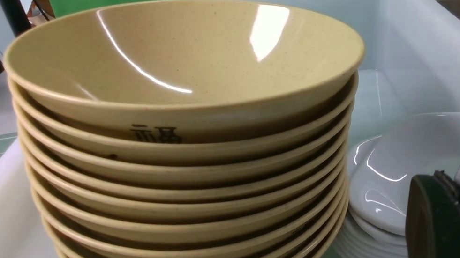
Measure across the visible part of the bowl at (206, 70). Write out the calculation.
True span ≈ 17.6 cm
Opposite edges: (7, 71), (355, 71)
Span in the image = 355 - 7 = 348 px
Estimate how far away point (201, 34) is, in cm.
35.6
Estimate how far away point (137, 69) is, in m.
0.332
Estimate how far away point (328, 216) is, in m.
0.253
